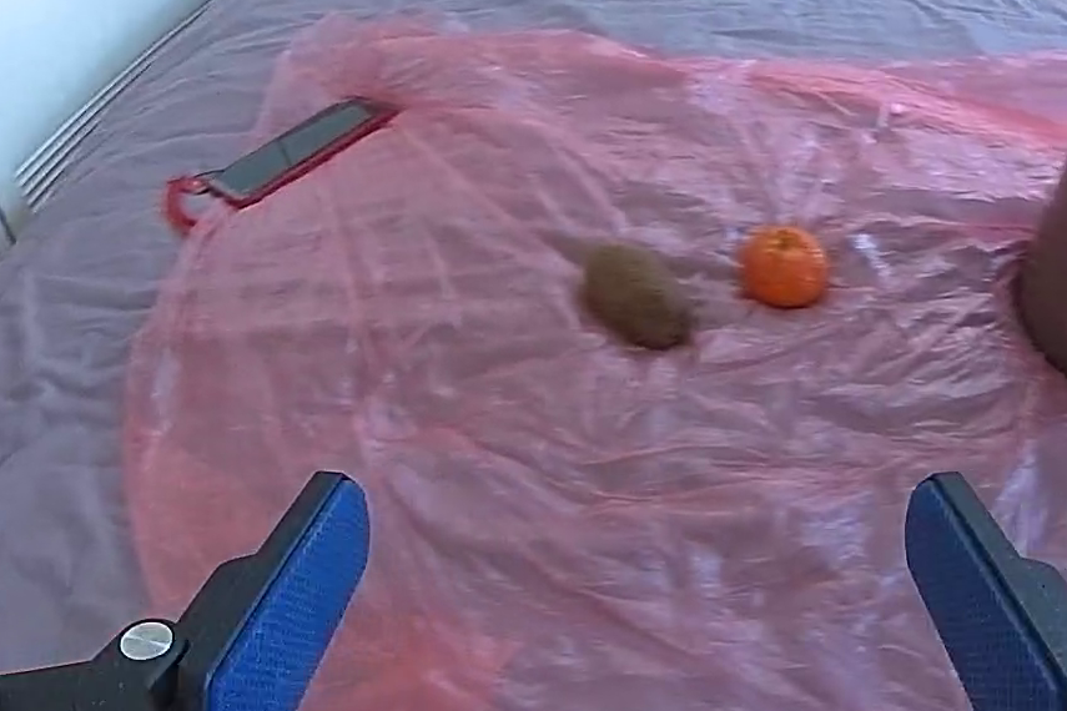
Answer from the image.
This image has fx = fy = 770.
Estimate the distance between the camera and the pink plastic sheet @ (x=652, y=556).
Roughly 11.9 inches.
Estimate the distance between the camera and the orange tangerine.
Roughly 16.0 inches.
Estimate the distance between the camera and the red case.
Roughly 22.0 inches.
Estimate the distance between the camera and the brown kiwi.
Roughly 15.7 inches.
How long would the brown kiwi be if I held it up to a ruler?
Roughly 2.8 inches.
